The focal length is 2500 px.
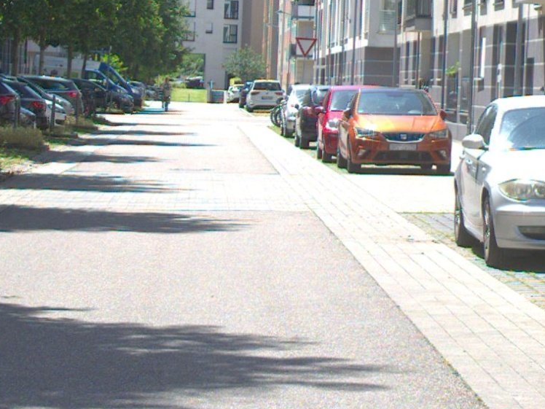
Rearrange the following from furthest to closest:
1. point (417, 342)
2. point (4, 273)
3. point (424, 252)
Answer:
point (424, 252) > point (4, 273) > point (417, 342)

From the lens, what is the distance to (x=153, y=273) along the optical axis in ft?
63.5

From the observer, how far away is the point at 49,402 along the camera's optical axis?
11.7m

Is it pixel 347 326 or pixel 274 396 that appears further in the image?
pixel 347 326

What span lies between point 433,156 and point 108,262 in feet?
70.8

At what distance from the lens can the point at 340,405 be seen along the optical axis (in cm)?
1177

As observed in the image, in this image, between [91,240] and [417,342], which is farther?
[91,240]

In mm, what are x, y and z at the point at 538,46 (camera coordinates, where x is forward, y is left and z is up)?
(54647, -5823, 3439)

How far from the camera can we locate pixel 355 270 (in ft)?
64.5

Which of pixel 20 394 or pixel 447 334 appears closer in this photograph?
pixel 20 394

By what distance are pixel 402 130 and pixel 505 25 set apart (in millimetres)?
23230

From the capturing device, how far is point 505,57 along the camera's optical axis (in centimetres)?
6413

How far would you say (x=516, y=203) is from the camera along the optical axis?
2037cm

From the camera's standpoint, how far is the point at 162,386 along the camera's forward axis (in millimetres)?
12384

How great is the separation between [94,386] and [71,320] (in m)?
3.38

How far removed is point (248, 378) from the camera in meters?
12.7

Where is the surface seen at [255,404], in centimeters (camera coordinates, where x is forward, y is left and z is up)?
(1178, 8, -93)

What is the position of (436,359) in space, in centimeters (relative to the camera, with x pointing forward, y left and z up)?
(1365, -89, -83)

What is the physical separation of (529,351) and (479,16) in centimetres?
5614

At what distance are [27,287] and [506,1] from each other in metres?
46.1

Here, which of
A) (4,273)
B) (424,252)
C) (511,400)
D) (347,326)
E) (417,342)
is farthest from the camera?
(424,252)

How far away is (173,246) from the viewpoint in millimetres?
22027

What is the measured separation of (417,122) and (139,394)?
2951cm
